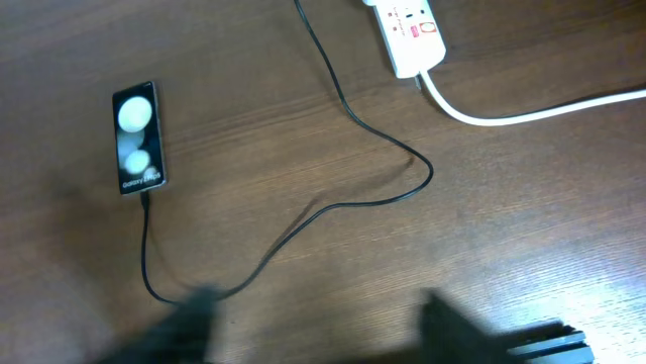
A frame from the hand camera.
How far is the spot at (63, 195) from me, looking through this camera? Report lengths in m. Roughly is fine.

approximately 0.48 m

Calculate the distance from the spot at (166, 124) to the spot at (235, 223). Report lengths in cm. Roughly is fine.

approximately 19 cm

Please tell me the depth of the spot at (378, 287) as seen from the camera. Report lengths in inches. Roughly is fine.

approximately 15 in

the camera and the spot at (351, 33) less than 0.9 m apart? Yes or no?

yes

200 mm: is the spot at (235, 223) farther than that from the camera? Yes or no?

yes

